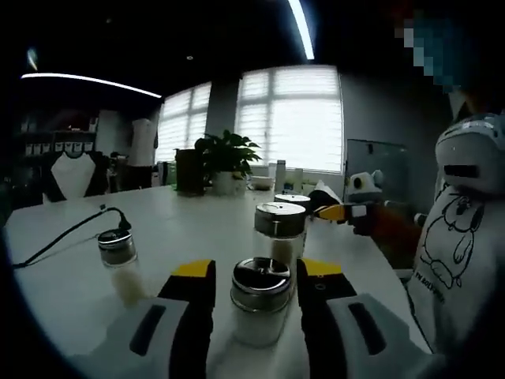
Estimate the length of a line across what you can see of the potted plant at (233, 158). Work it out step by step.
Actual size ≈ 30.9 cm
Opposite edges: (203, 170), (254, 151)
Apparent size = √((254 - 203)² + (170 - 151)²) = 54 px
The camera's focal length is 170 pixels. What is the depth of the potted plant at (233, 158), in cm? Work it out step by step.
Distance = focal length · actual size / apparent size = 170 · 30.9 / 54 = 97.3 cm
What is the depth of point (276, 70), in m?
2.370
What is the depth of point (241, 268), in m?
0.116
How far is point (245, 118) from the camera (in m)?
2.694
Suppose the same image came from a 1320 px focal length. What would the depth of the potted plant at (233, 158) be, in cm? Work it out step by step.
Distance = focal length · actual size / apparent size = 1320 · 30.9 / 54 = 755.3 cm
